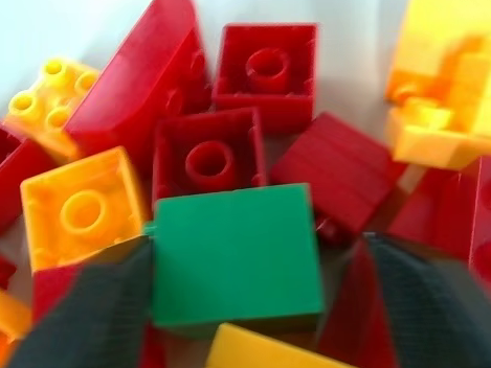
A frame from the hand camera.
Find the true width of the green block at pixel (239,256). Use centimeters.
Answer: 3.7cm
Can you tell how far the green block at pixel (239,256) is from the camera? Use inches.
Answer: 3.7in
